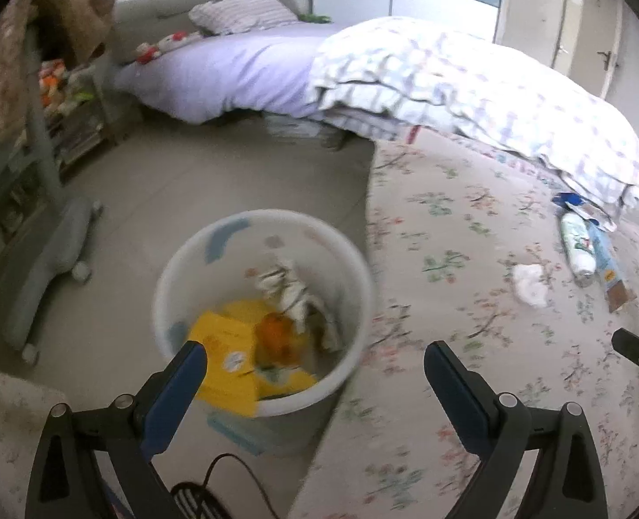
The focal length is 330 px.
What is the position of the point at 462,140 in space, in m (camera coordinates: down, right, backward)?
(-0.185, 0.221, -0.348)

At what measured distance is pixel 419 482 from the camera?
118 mm

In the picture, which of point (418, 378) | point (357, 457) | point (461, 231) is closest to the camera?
point (357, 457)

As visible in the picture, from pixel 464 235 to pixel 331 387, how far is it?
18.9cm

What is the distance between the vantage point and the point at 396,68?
1.136ft

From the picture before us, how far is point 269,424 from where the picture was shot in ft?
0.99

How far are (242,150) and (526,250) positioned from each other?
0.92 m

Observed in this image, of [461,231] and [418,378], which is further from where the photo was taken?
[461,231]

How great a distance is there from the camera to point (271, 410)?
0.535ft

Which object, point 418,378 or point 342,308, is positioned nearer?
point 418,378

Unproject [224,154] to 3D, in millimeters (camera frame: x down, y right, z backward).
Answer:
(-378, -341, -884)

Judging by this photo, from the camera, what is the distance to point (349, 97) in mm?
417

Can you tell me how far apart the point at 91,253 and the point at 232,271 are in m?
0.68

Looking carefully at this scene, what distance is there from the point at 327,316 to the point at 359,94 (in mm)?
375

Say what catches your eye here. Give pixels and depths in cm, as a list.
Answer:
- white bin [264, 305]: 29.7 cm

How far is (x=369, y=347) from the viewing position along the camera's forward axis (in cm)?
18.2

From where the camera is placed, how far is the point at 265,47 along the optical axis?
539 millimetres

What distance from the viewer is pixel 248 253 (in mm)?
298
